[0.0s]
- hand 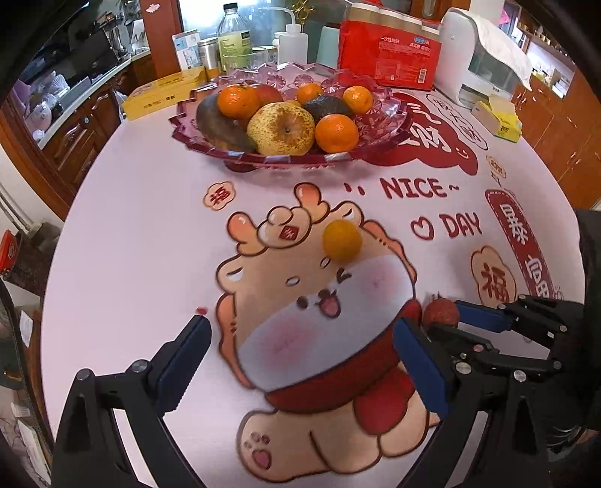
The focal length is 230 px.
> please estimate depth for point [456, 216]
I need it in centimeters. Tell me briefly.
Close to 22.5 cm.
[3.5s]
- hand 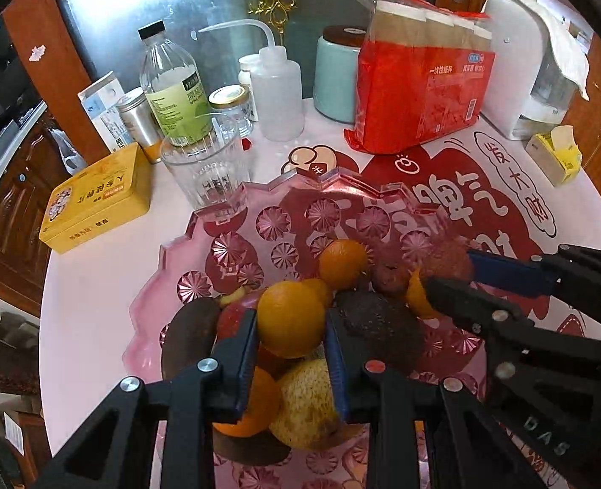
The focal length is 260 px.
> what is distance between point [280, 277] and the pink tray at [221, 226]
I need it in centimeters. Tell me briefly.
It comes to 6.7 cm.
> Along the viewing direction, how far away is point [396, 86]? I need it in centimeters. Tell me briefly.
Close to 22.9 cm.
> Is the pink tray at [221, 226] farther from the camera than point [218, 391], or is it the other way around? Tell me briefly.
The pink tray at [221, 226] lies farther out.
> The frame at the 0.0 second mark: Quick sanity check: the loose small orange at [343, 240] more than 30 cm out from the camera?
nope
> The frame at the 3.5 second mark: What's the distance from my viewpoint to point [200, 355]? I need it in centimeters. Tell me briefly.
Around 14.7 cm.
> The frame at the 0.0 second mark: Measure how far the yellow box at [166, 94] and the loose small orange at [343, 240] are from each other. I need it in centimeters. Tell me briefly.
Somewhere around 45.4 cm.
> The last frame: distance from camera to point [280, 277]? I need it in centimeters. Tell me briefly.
I'd say 22.5 cm.
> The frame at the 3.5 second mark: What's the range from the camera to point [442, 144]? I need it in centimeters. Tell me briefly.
Around 33.2 cm.
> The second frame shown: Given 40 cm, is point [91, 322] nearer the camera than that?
yep
